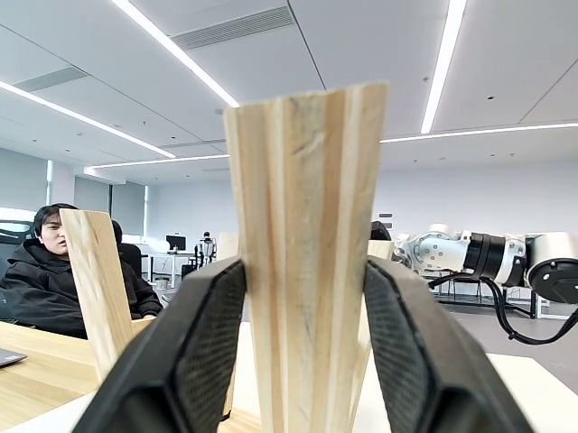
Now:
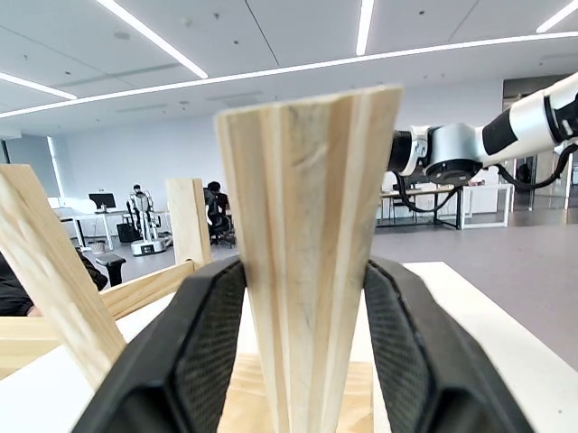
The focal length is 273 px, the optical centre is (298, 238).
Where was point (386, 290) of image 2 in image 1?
on the gripper
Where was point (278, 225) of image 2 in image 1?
moved
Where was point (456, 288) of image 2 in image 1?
[548, 391]
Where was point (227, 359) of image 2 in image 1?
on the gripper
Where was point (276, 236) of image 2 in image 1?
moved
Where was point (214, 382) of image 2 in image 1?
on the gripper
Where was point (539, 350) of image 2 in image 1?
out of view
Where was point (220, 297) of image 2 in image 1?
on the gripper
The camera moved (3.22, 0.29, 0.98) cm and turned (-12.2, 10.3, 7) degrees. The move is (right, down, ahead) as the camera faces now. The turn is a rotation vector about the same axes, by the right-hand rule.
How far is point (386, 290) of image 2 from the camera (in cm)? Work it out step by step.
Same point in image 1: it moves with the camera, so can't triangulate
Estimated depth ≈ 7.4 cm
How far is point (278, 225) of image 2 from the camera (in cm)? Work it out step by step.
Same point in image 1: it moved, so can't triangulate
Estimated depth ≈ 7.8 cm
